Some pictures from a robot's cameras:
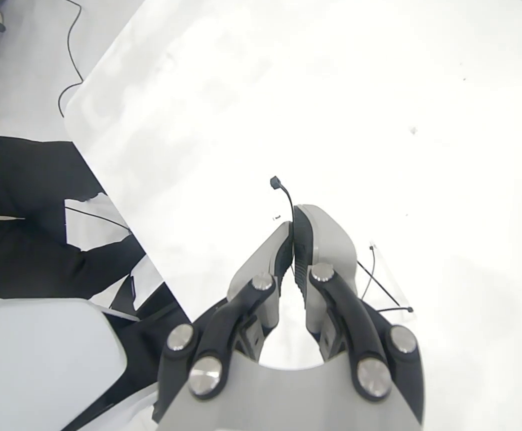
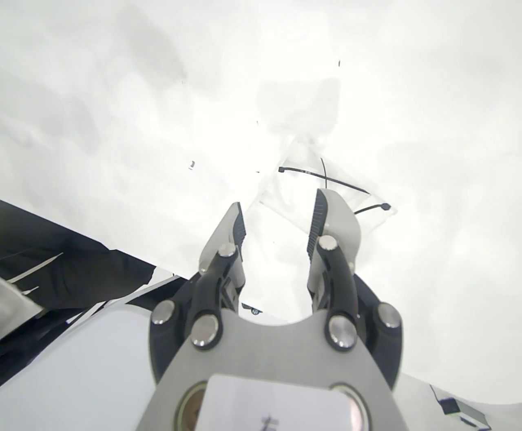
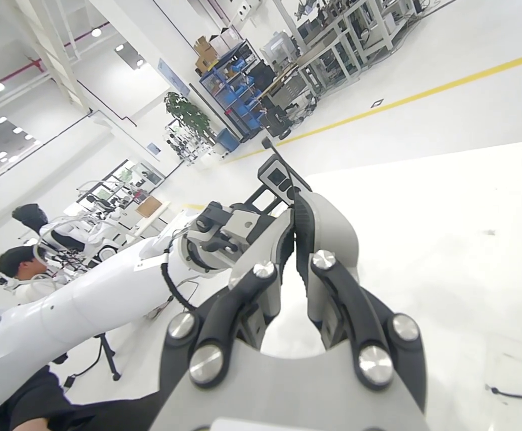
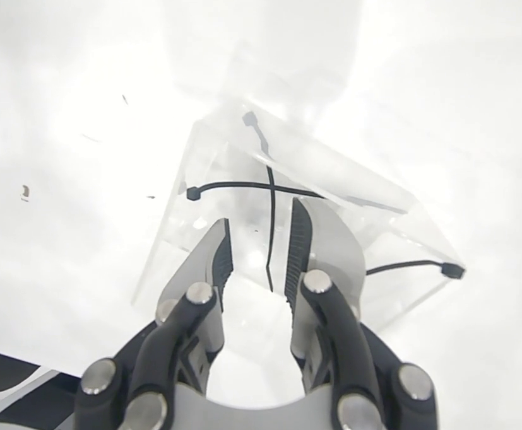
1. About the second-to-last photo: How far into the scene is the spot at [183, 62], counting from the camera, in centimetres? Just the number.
465.4
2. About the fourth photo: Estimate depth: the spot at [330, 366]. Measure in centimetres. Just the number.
6.7
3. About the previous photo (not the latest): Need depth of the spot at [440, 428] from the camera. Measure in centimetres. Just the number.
19.3
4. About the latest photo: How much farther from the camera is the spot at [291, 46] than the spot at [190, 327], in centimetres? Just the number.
2.5
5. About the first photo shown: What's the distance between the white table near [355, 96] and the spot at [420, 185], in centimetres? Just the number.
14.8
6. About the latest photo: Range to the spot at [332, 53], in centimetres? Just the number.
10.1
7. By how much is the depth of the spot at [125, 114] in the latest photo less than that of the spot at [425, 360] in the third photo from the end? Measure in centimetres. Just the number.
12.9
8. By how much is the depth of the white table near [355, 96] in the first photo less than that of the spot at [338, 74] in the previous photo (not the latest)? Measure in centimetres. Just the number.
332.3
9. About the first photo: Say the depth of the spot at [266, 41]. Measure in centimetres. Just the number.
34.6
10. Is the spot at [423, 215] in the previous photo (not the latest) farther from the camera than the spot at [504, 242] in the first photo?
yes
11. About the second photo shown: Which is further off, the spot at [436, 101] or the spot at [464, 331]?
spot at [464, 331]
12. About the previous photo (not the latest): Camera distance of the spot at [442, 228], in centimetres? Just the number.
30.1
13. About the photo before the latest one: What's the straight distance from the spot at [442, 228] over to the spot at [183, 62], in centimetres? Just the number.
562.6
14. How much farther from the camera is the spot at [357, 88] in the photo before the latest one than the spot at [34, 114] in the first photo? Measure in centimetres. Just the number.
125.2
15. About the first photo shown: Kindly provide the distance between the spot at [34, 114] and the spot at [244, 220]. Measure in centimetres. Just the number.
212.3
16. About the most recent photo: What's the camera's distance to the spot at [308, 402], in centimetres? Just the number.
6.1
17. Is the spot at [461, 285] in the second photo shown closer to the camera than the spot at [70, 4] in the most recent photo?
no
